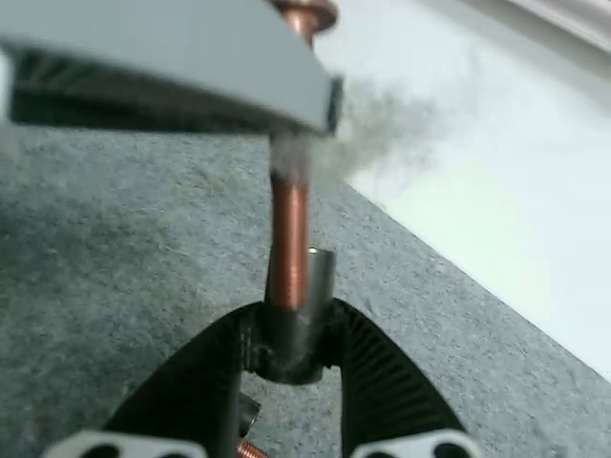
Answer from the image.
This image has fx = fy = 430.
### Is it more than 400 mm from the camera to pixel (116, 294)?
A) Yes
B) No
B

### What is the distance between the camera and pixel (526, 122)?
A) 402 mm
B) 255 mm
A

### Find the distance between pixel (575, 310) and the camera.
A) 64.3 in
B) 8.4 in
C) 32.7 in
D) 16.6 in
D

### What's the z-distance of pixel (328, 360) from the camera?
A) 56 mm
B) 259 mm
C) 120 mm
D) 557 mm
C

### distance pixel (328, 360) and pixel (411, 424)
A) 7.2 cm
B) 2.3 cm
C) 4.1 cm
C

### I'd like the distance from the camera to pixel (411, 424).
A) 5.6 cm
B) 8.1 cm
B

